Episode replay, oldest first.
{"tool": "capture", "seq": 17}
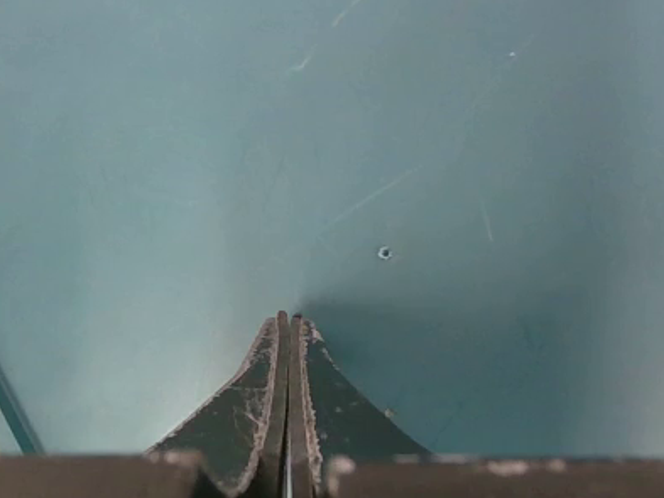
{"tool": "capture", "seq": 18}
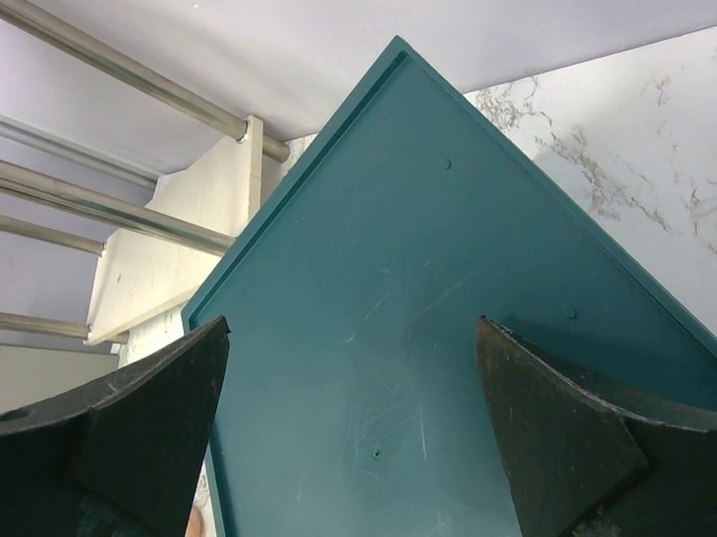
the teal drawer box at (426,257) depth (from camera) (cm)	18.2
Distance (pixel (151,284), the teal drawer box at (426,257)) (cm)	54.9
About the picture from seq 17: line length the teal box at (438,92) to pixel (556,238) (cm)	4.2
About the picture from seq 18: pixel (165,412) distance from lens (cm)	10.0
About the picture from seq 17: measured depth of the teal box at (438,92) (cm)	15.0
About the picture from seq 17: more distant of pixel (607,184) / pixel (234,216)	pixel (234,216)
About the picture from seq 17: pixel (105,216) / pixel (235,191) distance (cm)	3.8
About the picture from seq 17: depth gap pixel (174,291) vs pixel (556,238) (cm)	2.3
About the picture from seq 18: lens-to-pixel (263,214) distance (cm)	26.8
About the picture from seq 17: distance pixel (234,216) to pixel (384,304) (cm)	4.3
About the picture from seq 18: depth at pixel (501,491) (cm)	13.8
